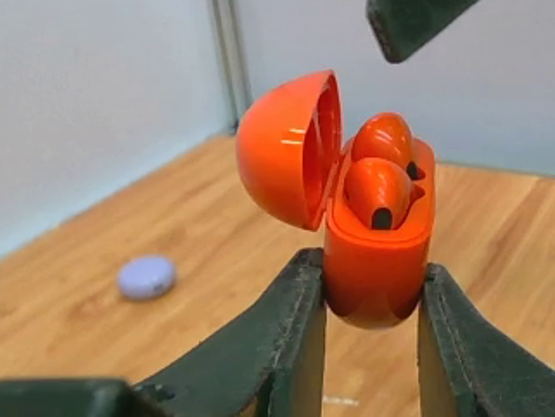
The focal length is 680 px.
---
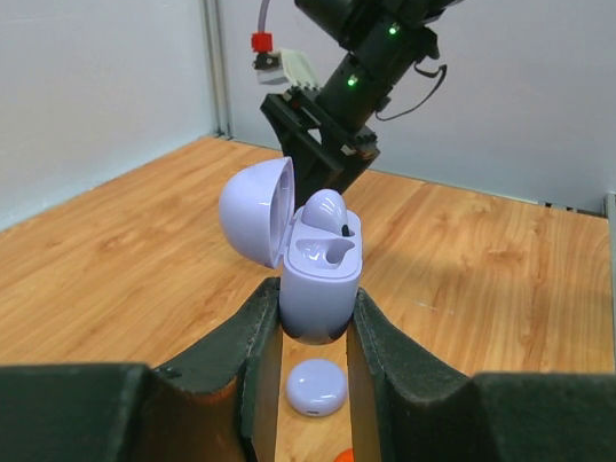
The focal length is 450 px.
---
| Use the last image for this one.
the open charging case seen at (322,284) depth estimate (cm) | 11 |
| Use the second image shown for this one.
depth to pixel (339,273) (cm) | 11 |
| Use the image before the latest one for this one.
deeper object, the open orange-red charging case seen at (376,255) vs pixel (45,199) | pixel (45,199) |
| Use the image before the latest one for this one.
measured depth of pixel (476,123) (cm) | 82 |
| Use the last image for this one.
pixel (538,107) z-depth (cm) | 67 |
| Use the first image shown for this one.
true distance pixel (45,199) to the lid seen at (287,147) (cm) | 71 |
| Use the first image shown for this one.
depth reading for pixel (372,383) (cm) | 46 |
